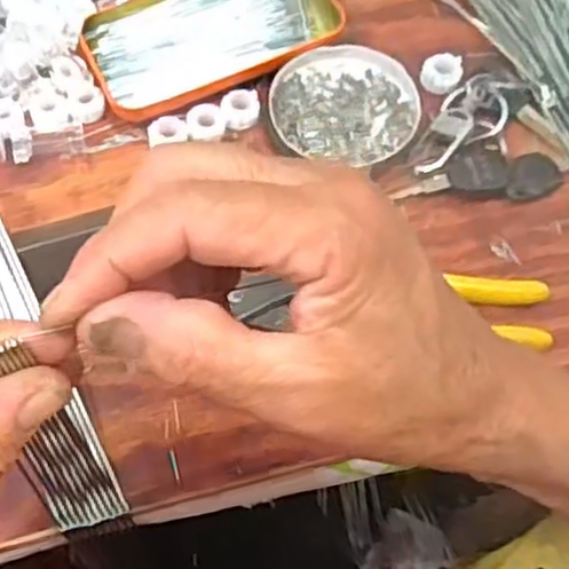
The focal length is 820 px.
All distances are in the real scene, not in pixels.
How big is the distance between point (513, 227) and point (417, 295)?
0.257 metres

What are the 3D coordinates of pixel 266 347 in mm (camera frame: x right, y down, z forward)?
(-5, 17, 215)

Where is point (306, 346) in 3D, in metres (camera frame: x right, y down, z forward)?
(0.005, 0.016, 0.216)

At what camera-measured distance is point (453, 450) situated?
236 mm

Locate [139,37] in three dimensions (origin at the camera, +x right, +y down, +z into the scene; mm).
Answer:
(-88, -146, 490)

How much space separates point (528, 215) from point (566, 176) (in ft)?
0.112

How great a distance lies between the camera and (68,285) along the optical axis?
0.681 feet

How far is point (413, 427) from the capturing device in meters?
0.227

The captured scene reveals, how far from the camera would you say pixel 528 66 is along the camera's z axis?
501mm

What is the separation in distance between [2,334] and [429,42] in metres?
0.381

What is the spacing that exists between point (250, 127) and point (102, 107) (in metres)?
0.085

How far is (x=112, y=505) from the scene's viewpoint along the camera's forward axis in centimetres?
37.1

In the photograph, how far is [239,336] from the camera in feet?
0.702

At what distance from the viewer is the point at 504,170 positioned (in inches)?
18.36

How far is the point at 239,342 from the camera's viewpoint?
0.700ft

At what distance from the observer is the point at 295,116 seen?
1.567ft

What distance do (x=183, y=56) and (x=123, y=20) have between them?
4.2 centimetres
